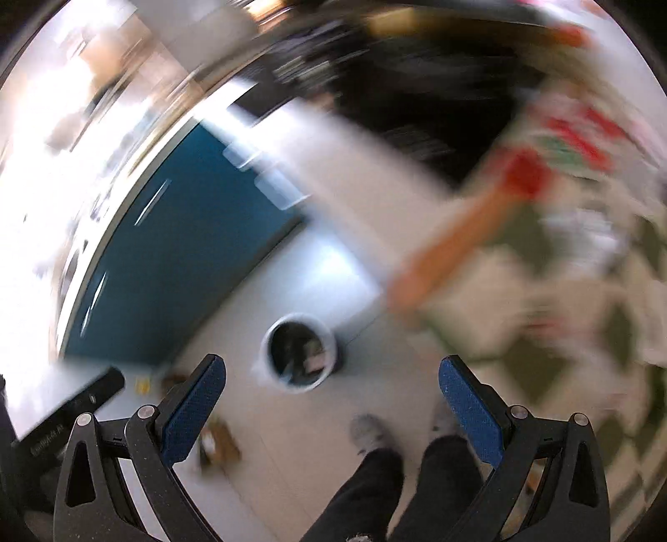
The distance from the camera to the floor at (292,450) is 37.0 in.
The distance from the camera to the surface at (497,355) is 6.7 in.
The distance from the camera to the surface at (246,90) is 17.1 in.
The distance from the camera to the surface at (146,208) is 24.5 in.
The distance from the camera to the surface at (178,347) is 47.7 in.
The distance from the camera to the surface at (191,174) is 26.0 in.
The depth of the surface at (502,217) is 7.7 in.
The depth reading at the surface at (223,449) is 37.5 in.
